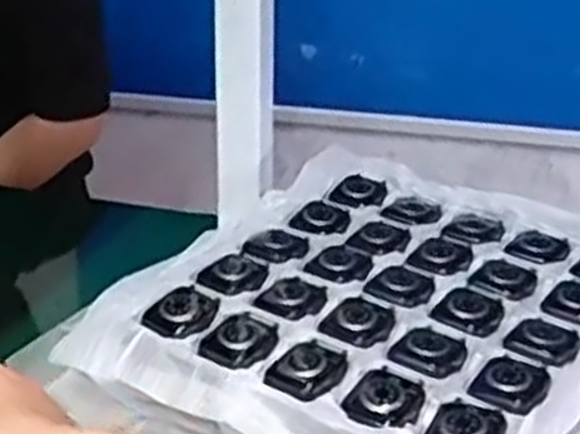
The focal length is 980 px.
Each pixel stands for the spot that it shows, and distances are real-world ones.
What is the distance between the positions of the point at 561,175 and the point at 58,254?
0.690 m

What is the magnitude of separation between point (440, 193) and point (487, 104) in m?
0.486

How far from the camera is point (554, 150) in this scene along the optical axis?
119.6 centimetres

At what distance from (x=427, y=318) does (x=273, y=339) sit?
9.3 cm

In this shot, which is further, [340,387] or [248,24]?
[248,24]

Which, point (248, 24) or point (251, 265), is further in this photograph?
point (248, 24)

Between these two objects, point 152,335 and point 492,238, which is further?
point 492,238

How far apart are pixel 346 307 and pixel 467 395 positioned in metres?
0.101

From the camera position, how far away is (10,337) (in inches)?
49.42

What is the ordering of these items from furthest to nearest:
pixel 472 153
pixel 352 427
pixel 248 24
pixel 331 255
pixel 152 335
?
pixel 472 153 > pixel 248 24 > pixel 331 255 > pixel 152 335 > pixel 352 427

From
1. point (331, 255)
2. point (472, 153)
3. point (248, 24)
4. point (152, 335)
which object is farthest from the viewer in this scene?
point (472, 153)

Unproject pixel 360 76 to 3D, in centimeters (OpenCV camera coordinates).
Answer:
(8.5, -17.1, 120.5)

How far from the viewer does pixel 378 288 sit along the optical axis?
2.024 ft

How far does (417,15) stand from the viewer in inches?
41.91

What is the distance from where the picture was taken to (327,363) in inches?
21.72

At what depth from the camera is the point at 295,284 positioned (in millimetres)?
623

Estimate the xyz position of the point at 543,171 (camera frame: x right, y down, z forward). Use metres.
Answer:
(0.307, -0.055, 1.217)

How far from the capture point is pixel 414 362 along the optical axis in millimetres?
551

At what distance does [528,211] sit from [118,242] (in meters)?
0.833

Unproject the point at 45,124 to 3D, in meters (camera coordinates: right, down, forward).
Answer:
(-0.292, -0.111, 1.157)

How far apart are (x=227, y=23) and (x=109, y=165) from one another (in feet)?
2.026

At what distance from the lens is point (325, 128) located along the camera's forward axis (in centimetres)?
127.4

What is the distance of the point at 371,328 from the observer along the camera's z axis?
578mm
